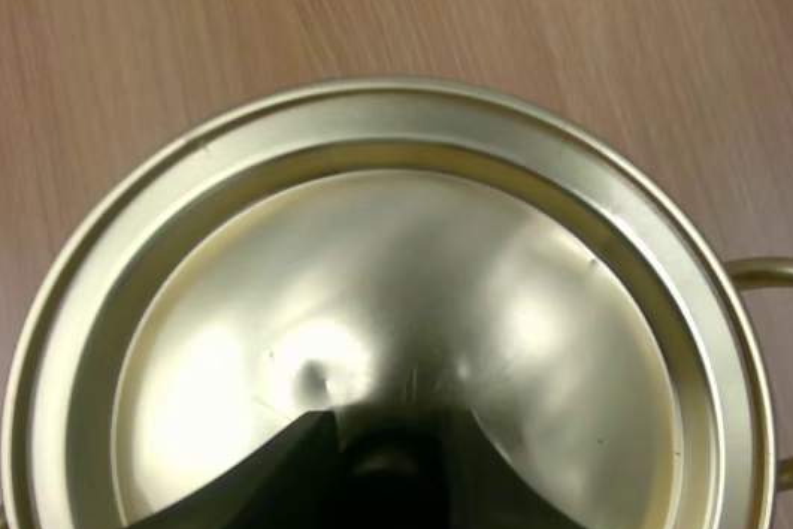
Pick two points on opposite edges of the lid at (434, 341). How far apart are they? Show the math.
Actual span ~ 16.8 cm
Opposite edges: (36, 302), (760, 374)
Span in the image = sqrt((760 - 36)**2 + (374 - 302)**2) = 728 px
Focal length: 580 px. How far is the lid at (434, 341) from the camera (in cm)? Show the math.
Depth = focal length * actual span / span in the image = 580 * 16.8 / 728 = 13.4 cm
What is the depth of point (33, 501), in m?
0.13
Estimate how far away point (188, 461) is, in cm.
14.2
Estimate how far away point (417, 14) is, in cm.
23.0
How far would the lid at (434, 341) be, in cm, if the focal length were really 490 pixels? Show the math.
Depth = focal length * actual span / span in the image = 490 * 16.8 / 728 = 11.3 cm
